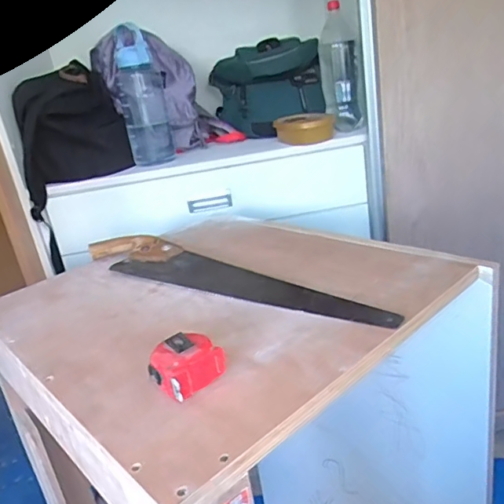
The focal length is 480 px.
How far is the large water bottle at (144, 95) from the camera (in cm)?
118.0
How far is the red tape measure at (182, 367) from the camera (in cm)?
47.8
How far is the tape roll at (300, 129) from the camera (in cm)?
121.9
